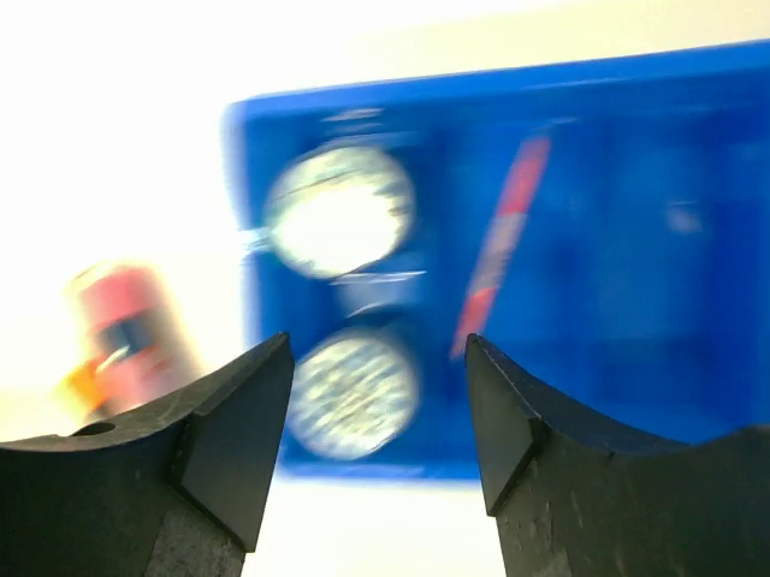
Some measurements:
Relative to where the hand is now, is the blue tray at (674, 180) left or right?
Right.

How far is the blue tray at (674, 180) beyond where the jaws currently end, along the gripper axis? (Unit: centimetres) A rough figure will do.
14 cm.

